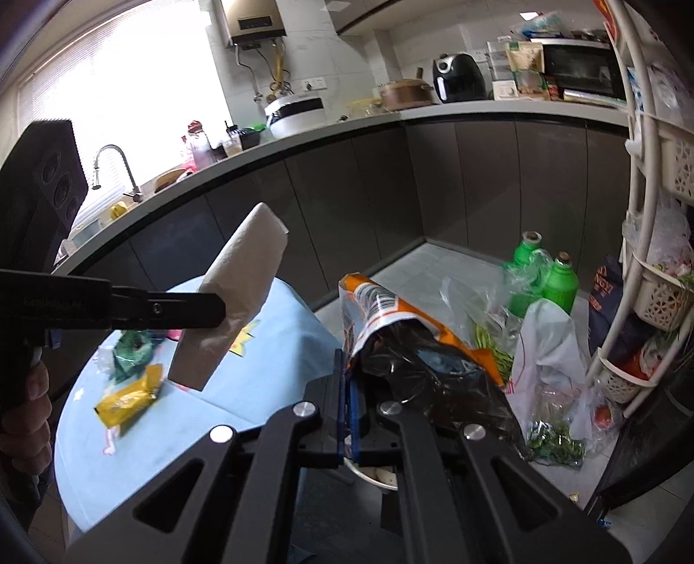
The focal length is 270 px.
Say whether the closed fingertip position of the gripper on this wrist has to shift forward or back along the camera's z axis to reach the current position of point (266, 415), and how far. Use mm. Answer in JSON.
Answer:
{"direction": "forward", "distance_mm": 80}

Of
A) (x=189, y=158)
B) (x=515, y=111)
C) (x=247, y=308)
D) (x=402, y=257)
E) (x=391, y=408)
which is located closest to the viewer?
(x=391, y=408)

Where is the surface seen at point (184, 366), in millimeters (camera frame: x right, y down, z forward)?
(-92, 43, 125)

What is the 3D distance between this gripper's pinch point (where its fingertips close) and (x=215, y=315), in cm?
7.6

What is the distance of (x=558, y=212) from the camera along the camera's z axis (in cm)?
77.8

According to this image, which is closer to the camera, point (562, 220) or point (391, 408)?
point (391, 408)

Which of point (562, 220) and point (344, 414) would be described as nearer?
point (344, 414)

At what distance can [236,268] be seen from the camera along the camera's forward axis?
0.14 meters

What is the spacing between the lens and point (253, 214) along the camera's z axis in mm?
154

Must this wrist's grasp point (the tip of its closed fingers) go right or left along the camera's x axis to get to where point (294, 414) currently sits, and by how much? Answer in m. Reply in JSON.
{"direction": "left", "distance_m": 0.018}

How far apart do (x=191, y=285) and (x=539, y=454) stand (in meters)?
0.98

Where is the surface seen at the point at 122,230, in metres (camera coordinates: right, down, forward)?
(-0.803, -0.206, 0.675)

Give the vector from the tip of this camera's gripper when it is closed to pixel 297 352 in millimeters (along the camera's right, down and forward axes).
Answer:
(-55, 32, 147)

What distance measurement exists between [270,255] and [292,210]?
953 mm

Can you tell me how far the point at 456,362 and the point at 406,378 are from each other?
0.02 meters

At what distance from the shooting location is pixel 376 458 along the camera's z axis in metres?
0.07

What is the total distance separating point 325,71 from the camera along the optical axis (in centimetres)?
134.9

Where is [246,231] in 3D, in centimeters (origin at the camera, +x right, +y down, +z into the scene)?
(-6.1, -3.4, 14.9)

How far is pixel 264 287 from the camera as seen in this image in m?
0.16

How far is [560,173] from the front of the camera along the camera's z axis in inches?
27.01

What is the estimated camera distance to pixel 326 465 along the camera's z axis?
6.7 cm

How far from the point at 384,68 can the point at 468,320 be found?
179.9 cm

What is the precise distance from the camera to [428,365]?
0.09m

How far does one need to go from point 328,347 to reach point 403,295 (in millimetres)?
958

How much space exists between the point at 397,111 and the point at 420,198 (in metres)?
0.51

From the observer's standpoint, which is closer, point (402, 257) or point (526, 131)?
point (526, 131)

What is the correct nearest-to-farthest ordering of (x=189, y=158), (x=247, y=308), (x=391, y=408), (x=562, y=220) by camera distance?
(x=391, y=408) → (x=247, y=308) → (x=562, y=220) → (x=189, y=158)
